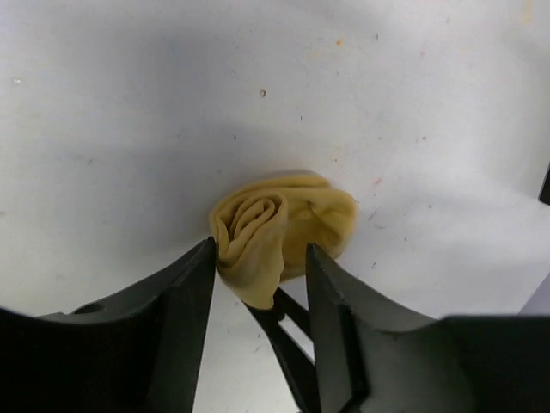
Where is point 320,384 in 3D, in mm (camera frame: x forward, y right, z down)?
(105, 15, 55)

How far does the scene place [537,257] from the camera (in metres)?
0.466

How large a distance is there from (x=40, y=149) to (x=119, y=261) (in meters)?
0.060

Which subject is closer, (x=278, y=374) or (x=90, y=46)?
(x=90, y=46)

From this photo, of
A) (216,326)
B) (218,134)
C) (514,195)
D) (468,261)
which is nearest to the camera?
(218,134)

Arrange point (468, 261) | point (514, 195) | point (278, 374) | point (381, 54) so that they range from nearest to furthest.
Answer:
point (381, 54) → point (278, 374) → point (514, 195) → point (468, 261)

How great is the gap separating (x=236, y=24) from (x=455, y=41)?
0.437 feet

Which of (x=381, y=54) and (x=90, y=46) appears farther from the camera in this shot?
(x=381, y=54)

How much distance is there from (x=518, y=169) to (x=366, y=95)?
8.53 inches

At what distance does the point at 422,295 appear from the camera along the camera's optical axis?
0.339 m

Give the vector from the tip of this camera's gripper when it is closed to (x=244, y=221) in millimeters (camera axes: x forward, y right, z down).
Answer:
(8, -8, -12)

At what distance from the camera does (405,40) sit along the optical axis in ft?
0.563

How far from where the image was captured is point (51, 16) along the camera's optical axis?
10.3cm

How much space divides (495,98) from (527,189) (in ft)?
0.505

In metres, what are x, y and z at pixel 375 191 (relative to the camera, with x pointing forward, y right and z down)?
(0.220, 0.066, -0.011)

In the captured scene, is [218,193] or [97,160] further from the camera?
[218,193]

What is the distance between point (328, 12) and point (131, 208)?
0.396ft

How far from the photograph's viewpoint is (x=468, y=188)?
0.912 feet

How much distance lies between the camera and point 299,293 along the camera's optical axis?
0.235 meters

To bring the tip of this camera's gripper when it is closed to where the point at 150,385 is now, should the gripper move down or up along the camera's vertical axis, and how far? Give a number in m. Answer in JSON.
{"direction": "down", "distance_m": 0.021}

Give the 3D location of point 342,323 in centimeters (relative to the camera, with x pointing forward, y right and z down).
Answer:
(7.2, 1.5, 2.5)

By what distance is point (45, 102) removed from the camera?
11.2 cm

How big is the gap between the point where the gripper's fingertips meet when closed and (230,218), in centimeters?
2.4

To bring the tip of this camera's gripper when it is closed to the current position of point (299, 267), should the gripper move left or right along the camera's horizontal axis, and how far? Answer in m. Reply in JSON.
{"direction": "right", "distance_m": 0.020}

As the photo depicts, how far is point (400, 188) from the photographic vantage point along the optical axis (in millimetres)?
232

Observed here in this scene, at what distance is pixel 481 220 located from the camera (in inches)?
12.60

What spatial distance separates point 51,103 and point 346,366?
12.2cm
